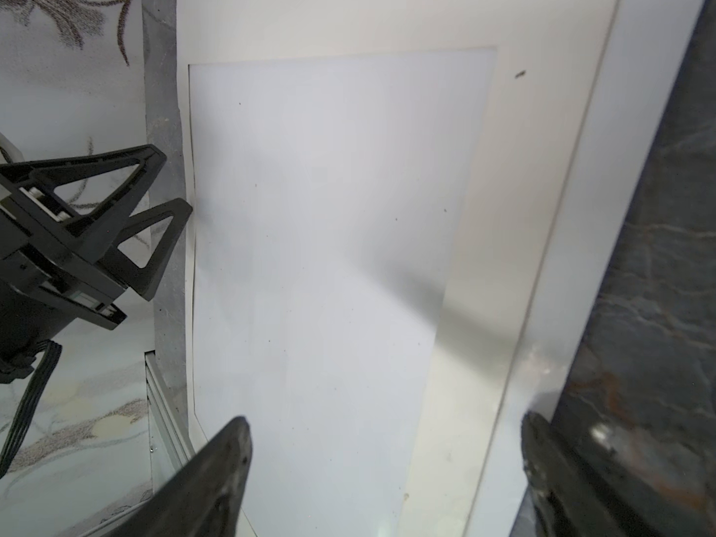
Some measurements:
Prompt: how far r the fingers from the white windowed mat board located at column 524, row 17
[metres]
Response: 0.110 m

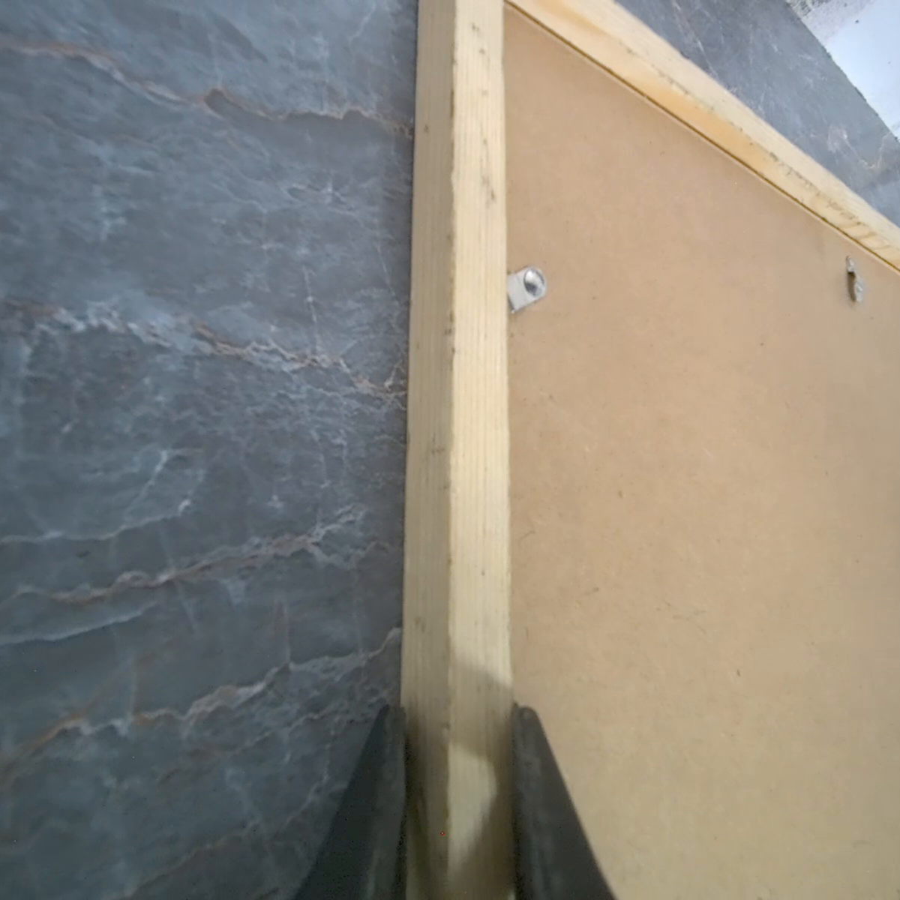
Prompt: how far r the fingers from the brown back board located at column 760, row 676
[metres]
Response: 0.100 m

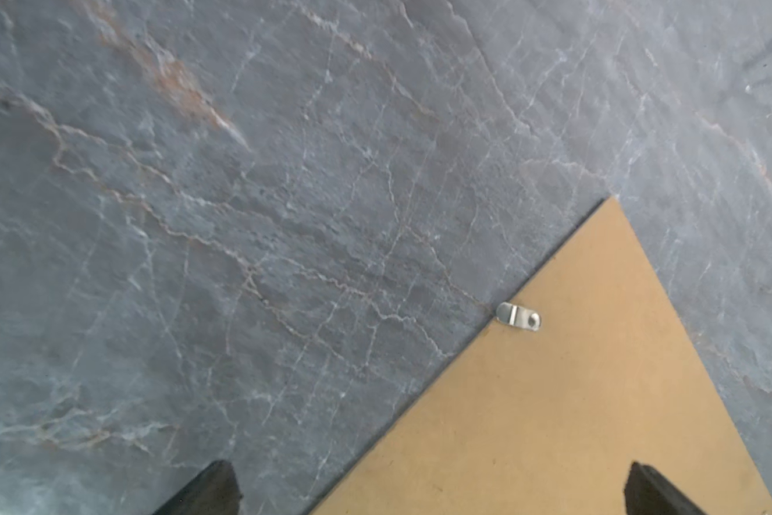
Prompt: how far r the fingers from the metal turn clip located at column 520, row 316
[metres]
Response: 0.080 m

